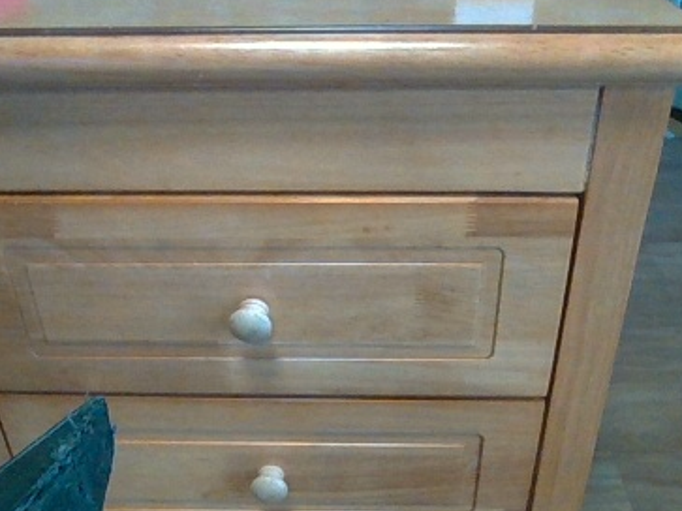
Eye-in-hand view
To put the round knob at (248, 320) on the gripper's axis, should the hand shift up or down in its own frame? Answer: down
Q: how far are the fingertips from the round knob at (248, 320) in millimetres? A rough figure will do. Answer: roughly 341 millimeters
